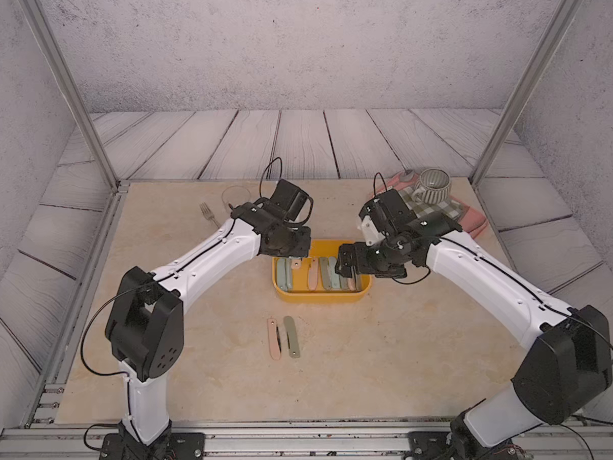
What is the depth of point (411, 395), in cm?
82.2
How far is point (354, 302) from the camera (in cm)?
95.0
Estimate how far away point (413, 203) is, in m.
1.139
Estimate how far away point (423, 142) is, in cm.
117.4
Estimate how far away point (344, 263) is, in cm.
75.4
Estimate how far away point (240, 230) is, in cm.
60.8
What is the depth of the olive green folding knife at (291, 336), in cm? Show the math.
Actual size ≈ 9.7 cm
Edges: (287, 316), (295, 357)
Size in pixels = √((295 − 287)² + (357 − 316)²) = 42 px
Focal length ≈ 380 px
Depth = focal length × actual size / size in pixels = 380 × 9.7 / 42 = 87.8 cm
